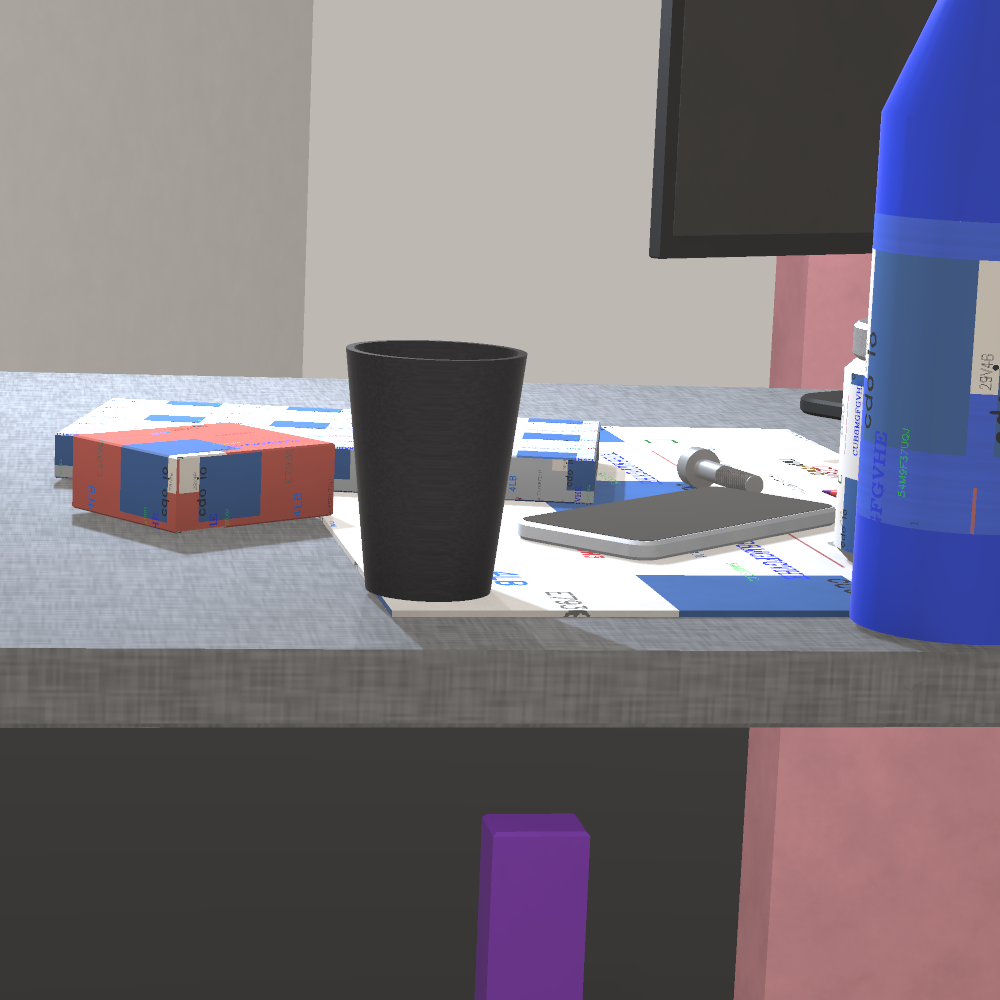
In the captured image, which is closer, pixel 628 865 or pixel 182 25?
pixel 628 865

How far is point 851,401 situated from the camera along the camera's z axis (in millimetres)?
1089

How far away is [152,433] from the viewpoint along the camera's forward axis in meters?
1.16

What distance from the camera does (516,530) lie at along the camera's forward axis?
1146 mm

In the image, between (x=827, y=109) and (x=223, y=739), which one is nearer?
(x=827, y=109)

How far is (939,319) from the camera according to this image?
3.081 ft

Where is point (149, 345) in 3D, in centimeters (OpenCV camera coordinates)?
(-72.3, -31.9, 551.6)

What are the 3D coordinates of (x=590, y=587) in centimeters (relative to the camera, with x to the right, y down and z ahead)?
(3.5, 3.4, 102.9)

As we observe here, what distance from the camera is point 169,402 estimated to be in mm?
1351

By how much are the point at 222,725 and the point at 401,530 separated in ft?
0.37

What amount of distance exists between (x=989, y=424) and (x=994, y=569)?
5.2 cm

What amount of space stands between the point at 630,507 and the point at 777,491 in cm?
13.7

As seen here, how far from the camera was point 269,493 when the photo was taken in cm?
113.7

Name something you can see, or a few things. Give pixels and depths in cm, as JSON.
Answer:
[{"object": "cup", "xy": [432, 462], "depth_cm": 97.5}, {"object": "phone", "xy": [676, 522], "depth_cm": 113.4}]

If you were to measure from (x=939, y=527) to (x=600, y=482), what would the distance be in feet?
1.16

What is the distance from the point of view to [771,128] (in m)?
1.43

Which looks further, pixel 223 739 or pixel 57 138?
pixel 57 138

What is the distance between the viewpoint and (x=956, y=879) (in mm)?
2557
